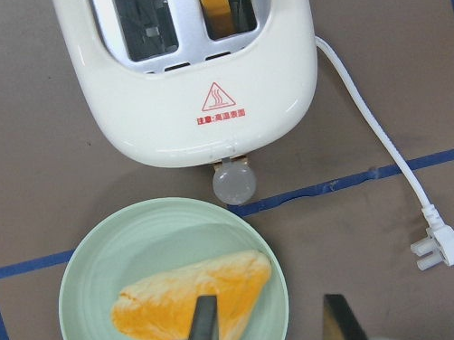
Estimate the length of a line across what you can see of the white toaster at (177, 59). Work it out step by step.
Actual span: about 12.7 cm
Edge pixels: (71, 59), (316, 59)
Span in the image = 316 - 71 = 245 px
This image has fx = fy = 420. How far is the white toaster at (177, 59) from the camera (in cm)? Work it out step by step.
Depth = focal length * actual span / span in the image = 420 * 12.7 / 245 = 21.8 cm
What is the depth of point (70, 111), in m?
0.369
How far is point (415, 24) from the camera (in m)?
0.368
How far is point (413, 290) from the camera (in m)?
0.387
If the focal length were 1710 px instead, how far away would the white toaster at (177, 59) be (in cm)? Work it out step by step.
Depth = focal length * actual span / span in the image = 1710 * 12.7 / 245 = 88.6 cm
